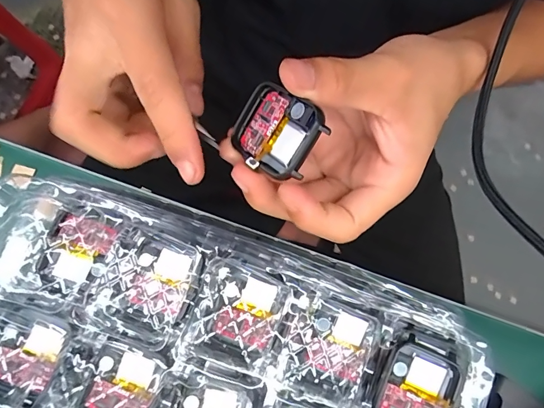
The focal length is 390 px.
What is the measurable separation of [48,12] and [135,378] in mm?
1314

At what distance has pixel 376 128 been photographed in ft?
0.656

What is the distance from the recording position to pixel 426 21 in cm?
36.7

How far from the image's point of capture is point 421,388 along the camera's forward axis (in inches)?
7.76

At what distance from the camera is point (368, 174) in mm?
201

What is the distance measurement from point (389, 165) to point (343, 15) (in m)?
0.249

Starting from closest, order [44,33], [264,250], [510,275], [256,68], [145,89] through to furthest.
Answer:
[145,89]
[264,250]
[256,68]
[510,275]
[44,33]

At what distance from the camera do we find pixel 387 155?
19.8 centimetres

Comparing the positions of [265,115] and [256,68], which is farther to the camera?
[256,68]

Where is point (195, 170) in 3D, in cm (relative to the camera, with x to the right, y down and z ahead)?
(-3.5, -1.5, 17.9)

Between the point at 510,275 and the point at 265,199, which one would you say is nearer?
the point at 265,199

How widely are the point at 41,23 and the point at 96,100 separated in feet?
4.050

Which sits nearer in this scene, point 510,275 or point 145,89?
point 145,89

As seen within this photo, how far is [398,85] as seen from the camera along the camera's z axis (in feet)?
0.605

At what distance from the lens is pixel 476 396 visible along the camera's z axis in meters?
0.198

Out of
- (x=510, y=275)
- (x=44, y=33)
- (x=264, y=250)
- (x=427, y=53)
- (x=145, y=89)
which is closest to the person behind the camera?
(x=145, y=89)

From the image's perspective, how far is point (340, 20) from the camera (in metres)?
0.384

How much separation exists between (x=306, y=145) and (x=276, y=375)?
4.80 inches

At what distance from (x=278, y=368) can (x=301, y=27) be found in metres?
0.318

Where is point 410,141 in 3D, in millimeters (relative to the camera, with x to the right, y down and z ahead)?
(70, -32, 198)

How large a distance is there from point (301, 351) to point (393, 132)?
0.121 metres

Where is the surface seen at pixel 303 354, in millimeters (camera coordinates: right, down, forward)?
(16, 77, 200)

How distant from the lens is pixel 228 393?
202 mm
